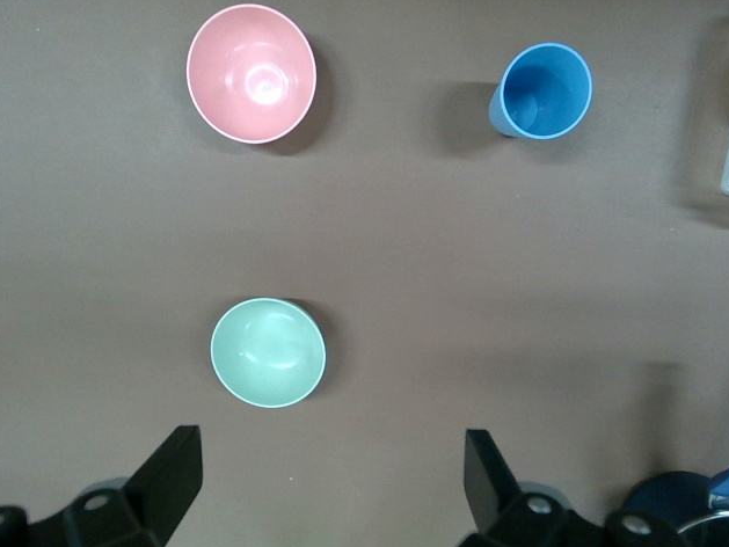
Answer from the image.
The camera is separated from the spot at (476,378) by 57.0 centimeters.
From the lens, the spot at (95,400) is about 60.0 centimeters away.
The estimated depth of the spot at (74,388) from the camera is 59.9 centimeters.
